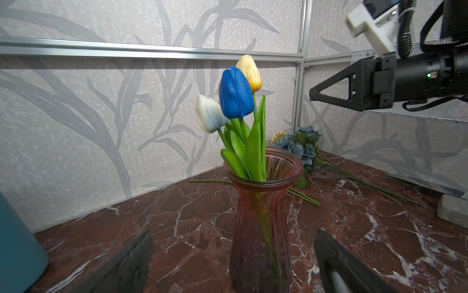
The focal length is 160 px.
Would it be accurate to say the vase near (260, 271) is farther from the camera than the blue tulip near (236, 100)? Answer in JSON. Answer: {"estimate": "yes"}
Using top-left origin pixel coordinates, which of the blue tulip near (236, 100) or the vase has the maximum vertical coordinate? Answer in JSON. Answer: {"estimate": "the vase"}
